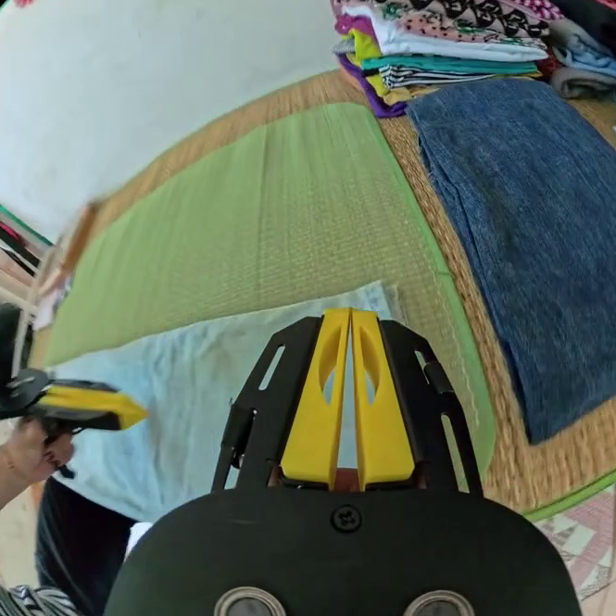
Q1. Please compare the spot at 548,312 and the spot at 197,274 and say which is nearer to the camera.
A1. spot at 548,312

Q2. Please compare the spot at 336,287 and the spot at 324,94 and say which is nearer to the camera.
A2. spot at 336,287

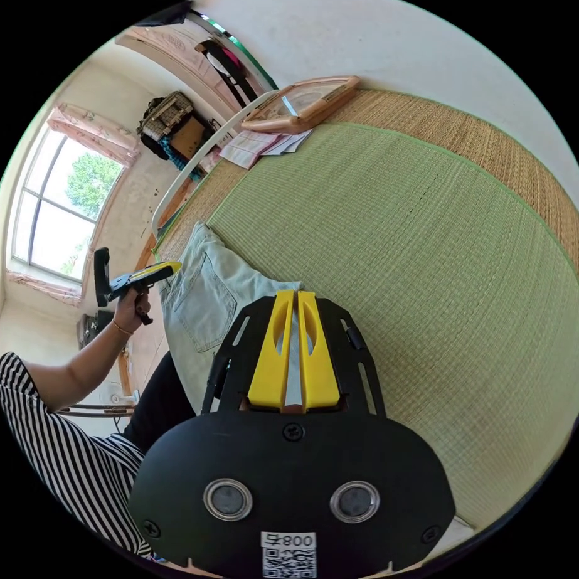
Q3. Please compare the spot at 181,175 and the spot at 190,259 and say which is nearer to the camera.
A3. spot at 190,259

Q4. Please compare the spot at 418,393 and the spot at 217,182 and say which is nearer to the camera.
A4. spot at 418,393

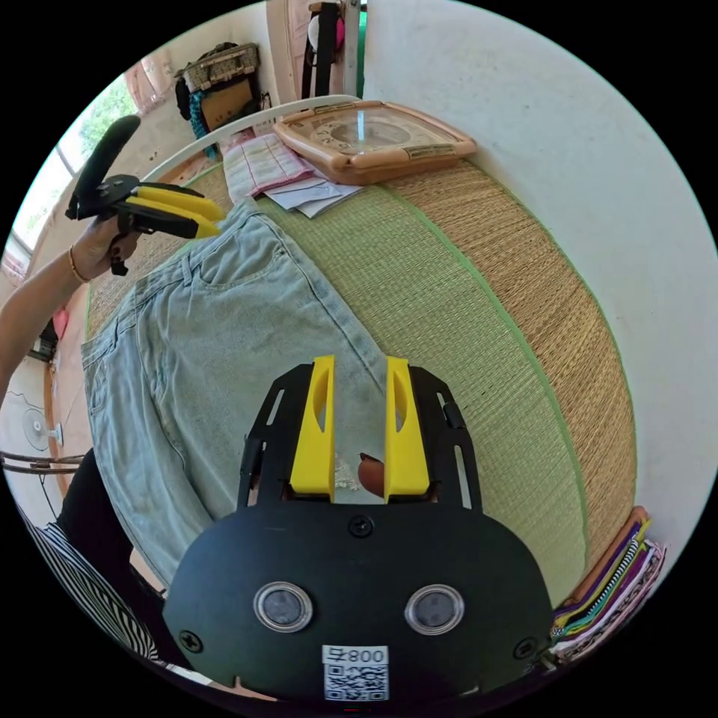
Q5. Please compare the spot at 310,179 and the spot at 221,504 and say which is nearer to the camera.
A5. spot at 221,504

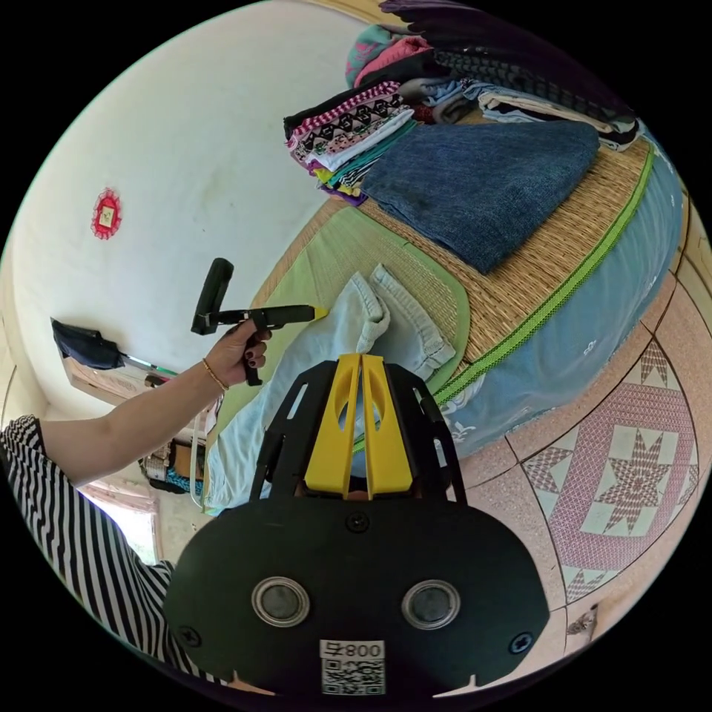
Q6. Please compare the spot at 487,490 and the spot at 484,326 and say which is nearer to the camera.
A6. spot at 484,326

